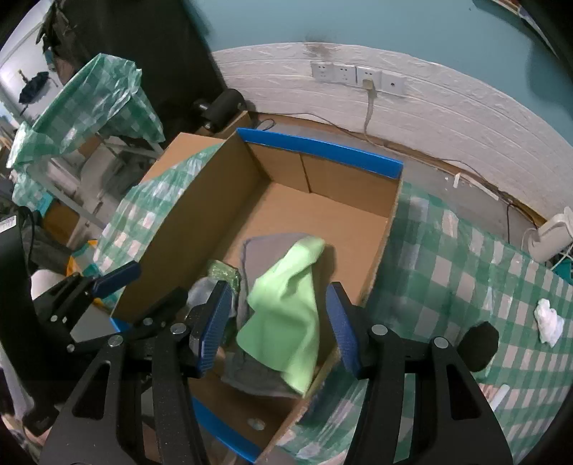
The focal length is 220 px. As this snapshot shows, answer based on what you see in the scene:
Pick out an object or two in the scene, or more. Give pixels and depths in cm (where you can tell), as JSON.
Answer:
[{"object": "table", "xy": [465, 272], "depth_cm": 21.5}, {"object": "grey mat", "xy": [264, 251], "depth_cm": 28.8}, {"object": "light green cloth", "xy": [287, 314], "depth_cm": 20.4}, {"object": "crumpled white tissue", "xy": [547, 321]}, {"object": "green sparkly sponge", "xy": [224, 272], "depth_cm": 28.4}]

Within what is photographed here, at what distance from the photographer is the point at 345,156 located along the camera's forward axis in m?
0.223

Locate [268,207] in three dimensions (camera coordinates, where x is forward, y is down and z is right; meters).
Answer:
(0.344, -0.038, -0.013)

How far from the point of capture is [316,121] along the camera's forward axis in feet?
2.924

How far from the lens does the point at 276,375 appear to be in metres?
0.187

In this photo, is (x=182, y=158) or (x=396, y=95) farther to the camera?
(x=396, y=95)

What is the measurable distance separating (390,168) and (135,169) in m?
1.456

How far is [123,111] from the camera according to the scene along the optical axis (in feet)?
1.506

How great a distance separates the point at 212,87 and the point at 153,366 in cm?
114.6

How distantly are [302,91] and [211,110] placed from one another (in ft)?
1.318

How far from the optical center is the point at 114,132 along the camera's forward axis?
0.664 meters

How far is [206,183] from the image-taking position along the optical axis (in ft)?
0.914

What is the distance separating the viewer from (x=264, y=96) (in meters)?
0.903

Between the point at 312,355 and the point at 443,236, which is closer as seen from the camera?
the point at 312,355

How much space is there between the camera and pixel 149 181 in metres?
0.436

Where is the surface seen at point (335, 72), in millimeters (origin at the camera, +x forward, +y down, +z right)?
(615, -565, 205)

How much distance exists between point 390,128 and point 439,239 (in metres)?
0.651

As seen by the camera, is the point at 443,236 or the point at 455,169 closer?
the point at 443,236
